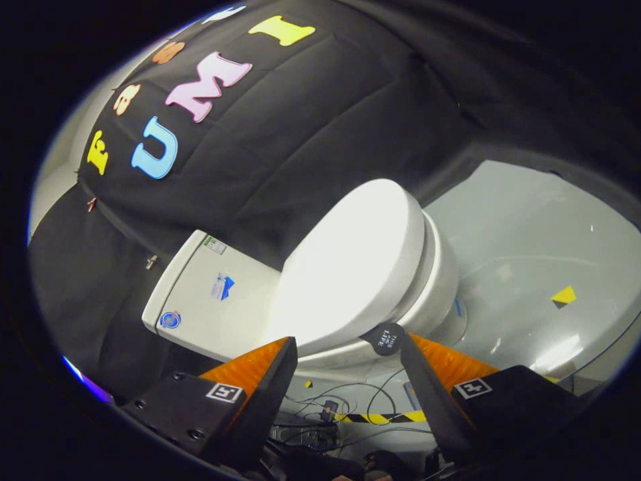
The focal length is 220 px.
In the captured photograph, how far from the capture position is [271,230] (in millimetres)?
1036

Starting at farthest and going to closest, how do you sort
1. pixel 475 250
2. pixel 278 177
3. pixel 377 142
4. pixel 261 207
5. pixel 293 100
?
pixel 261 207
pixel 278 177
pixel 377 142
pixel 293 100
pixel 475 250

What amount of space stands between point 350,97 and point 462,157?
23.02 inches

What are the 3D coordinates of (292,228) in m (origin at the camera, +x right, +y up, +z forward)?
(-0.132, 0.067, 1.030)

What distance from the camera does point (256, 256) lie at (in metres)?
1.16

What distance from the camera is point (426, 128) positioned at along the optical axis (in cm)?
71.2

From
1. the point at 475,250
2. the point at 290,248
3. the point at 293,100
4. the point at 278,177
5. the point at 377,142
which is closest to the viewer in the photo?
the point at 475,250

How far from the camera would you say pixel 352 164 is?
820 mm

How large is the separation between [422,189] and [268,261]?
0.91 m

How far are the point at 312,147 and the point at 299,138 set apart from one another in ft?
0.21

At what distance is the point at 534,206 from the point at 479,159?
42.2cm

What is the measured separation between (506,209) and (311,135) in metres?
0.77

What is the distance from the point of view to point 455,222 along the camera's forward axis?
70.4cm

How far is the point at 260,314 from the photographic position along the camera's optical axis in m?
0.51

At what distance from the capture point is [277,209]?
959 millimetres

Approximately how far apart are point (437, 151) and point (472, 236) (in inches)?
18.55

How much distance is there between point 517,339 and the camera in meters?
0.31

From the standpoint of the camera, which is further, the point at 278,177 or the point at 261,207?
the point at 261,207

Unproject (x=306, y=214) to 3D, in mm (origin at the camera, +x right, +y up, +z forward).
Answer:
(-66, 136, 980)

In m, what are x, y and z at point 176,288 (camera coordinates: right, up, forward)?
(-0.335, -0.118, 0.413)

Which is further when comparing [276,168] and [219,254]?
[276,168]

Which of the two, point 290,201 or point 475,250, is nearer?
point 475,250

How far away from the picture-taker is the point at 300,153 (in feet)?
2.59
